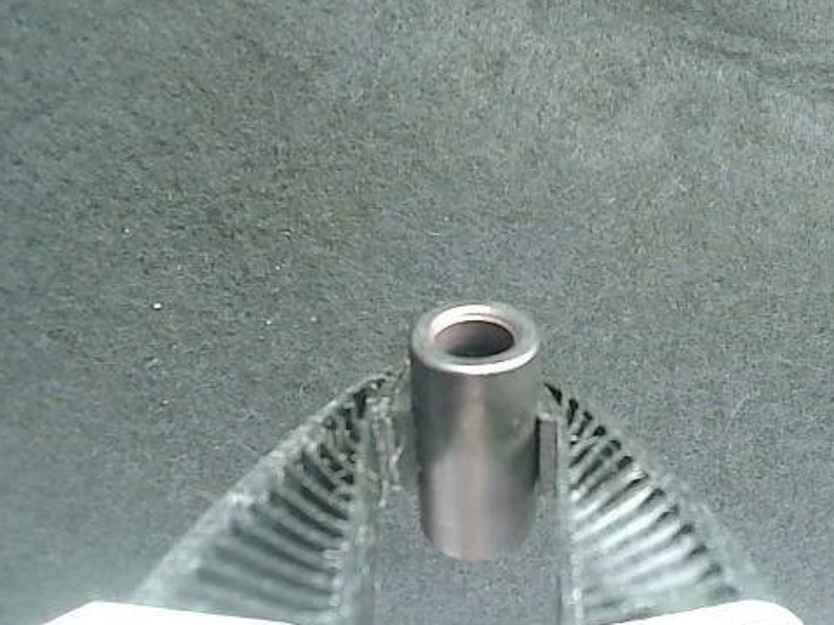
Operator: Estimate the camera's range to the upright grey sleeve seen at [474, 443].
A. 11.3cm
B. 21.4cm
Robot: A
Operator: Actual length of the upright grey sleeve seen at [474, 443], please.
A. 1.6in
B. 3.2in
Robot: A
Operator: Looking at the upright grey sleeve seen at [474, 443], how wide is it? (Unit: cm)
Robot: 1.8cm.
